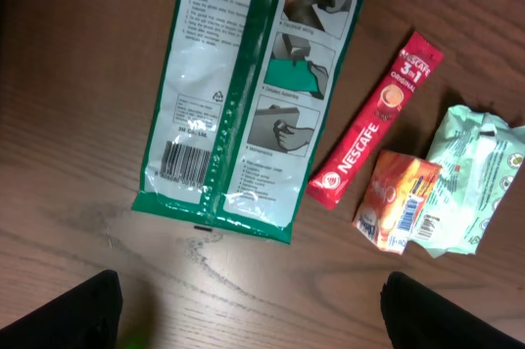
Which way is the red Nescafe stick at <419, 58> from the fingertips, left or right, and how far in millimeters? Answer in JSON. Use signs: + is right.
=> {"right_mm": 136}
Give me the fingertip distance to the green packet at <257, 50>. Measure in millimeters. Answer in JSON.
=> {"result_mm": 191}
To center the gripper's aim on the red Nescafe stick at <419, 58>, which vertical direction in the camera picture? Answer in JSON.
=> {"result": "up"}
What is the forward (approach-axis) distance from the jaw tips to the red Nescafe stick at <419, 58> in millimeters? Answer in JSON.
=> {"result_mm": 198}
